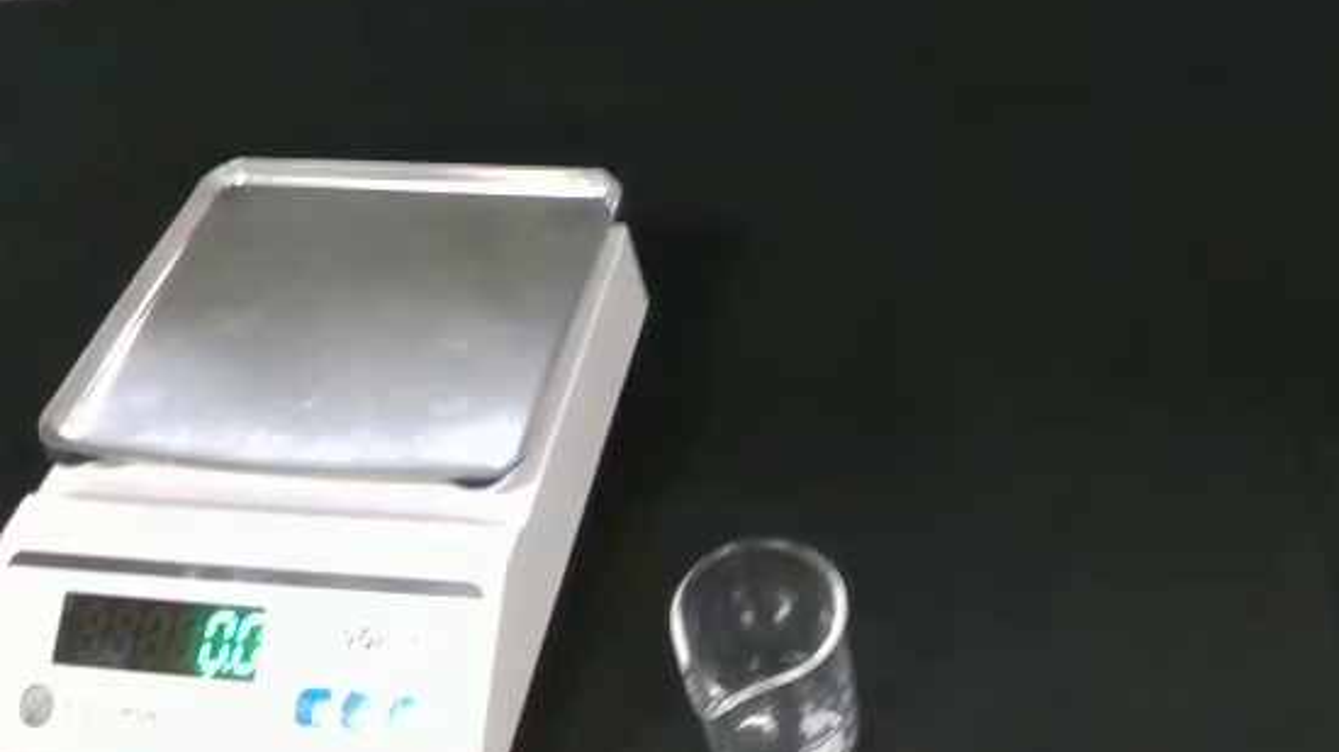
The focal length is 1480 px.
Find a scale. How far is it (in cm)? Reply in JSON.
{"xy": [317, 483], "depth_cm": 52.3}
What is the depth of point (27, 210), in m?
0.747
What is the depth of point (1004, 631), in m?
0.521
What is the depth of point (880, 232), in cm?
67.4
